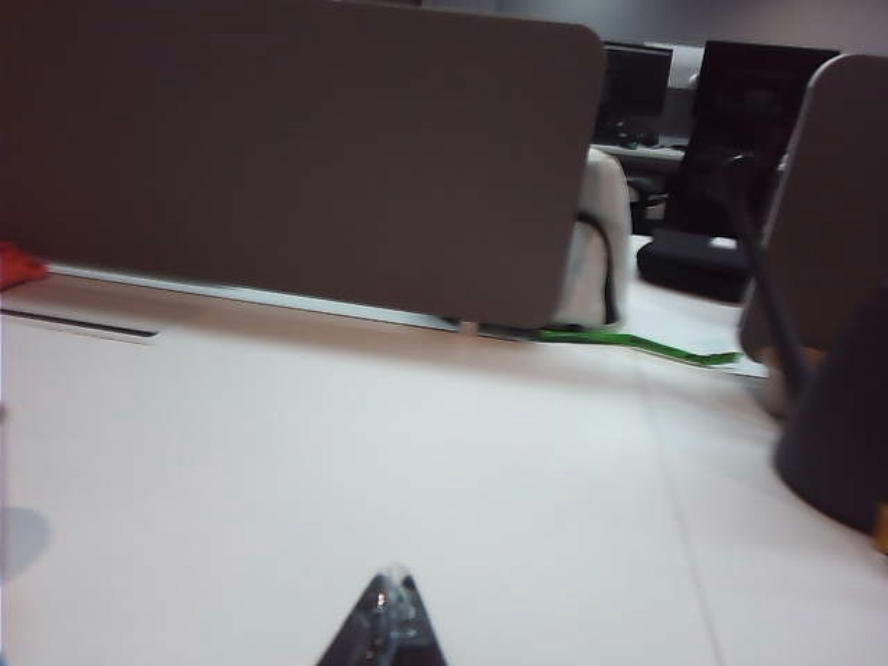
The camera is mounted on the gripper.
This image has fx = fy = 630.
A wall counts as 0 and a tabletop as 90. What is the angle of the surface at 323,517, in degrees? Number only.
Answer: 90
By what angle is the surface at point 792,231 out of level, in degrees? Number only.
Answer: 90
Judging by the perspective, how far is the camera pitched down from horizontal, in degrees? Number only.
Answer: 22
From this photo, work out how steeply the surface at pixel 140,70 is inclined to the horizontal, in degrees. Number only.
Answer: 88
